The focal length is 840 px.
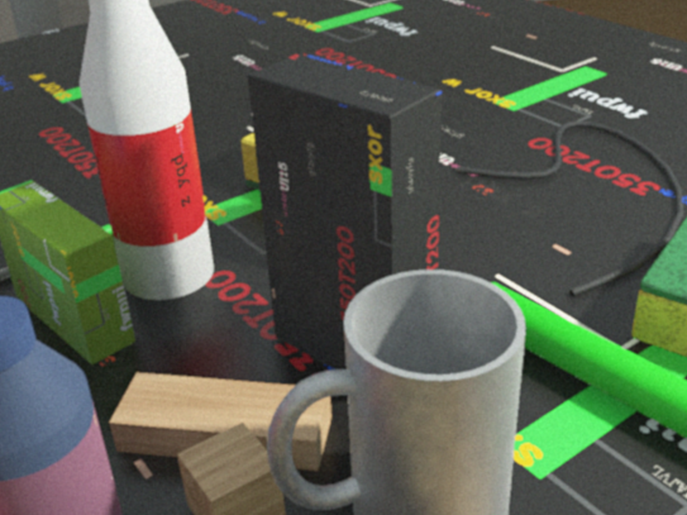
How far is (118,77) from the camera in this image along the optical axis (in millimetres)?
458

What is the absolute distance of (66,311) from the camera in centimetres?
47.9

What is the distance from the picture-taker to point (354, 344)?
1.052 feet

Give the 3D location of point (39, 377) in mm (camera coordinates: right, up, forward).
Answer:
(-113, -45, 313)

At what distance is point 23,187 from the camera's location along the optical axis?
50.9 cm

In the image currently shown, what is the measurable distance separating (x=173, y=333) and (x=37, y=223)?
0.10 metres

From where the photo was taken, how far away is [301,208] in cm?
42.7

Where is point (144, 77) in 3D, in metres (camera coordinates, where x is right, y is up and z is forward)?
(-0.110, 0.099, 0.461)

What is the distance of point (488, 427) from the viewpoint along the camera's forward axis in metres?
0.32

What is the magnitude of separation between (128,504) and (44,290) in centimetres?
15.3

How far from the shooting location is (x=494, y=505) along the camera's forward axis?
0.35 m

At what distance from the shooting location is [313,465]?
16.12 inches

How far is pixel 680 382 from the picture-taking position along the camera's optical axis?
41.6cm

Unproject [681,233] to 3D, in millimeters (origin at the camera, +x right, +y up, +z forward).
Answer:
(202, 14, 503)

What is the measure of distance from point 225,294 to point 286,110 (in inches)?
6.80
